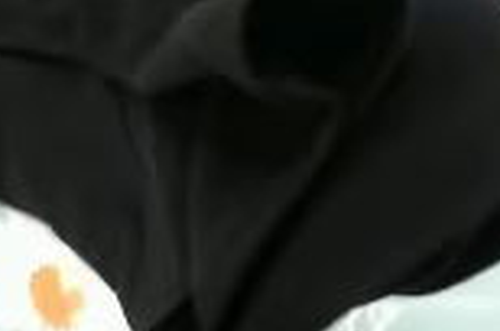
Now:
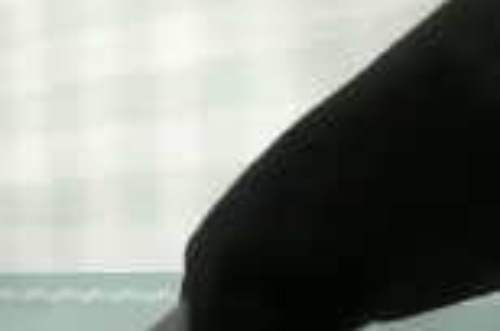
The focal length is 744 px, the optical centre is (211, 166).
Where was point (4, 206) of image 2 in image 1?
out of view
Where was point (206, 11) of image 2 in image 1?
out of view
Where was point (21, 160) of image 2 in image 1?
out of view
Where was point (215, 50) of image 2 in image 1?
out of view
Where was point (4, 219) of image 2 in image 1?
out of view
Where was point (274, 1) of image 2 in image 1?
out of view
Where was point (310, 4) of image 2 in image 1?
out of view
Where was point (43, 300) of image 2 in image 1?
out of view
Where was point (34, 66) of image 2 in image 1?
out of view
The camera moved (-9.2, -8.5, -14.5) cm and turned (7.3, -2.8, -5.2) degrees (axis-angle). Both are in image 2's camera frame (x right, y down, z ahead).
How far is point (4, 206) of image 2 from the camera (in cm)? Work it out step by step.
In image 1: out of view, so can't triangulate
Depth by eye ≈ 68.4 cm
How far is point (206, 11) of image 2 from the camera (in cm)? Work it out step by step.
In image 1: out of view, so can't triangulate
Depth by eye ≈ 55.9 cm
